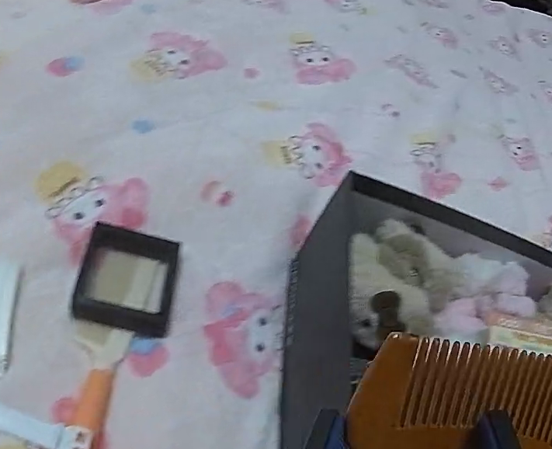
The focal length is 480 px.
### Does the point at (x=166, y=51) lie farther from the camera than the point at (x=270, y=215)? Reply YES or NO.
YES

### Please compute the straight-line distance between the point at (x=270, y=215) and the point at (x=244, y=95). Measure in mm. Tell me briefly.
Around 151mm.

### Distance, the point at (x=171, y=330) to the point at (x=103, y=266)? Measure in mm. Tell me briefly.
Close to 68mm.

